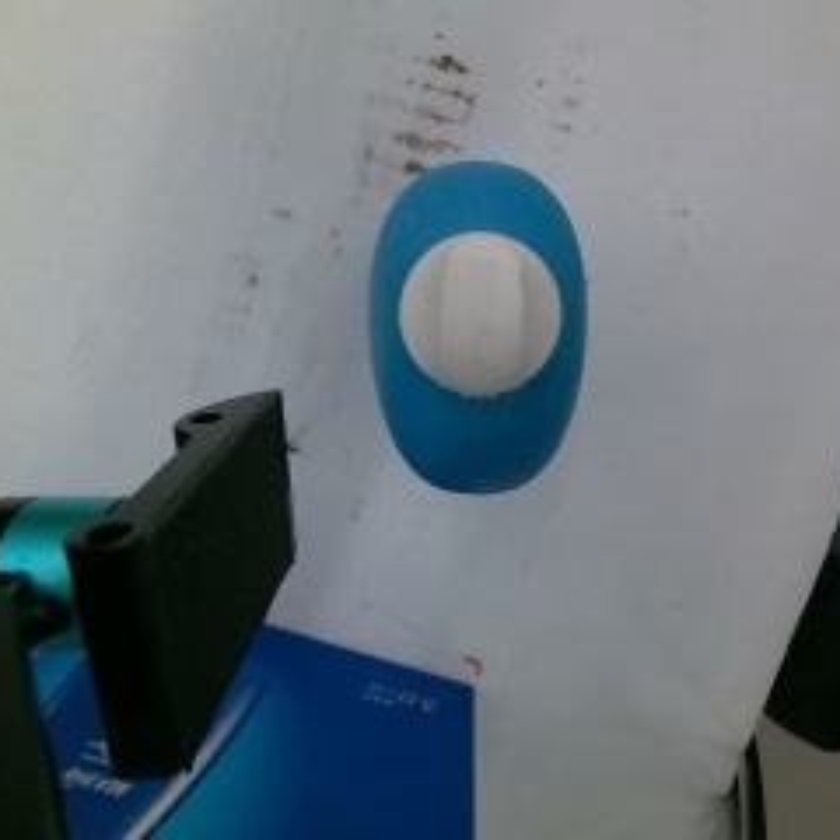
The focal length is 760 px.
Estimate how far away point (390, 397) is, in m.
0.177
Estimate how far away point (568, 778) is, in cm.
38.1
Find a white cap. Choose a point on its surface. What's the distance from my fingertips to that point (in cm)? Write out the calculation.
Where the fingertips would meet: at (565, 470), depth ≈ 11.4 cm
White cap: at (481, 302), depth ≈ 14.5 cm
Ahead = object depth − fingertip depth = 14.5 − 11.4 = 3.1 cm
Right of the fingertips ≈ -1.3 cm
Down from the fingertips ≈ -3.0 cm
Straight-line distance = √(ahead² + right² + down²) = √(3.1² + (-1.3)² + (-3.0)²) = 4.5 cm
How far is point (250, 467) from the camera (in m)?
0.093
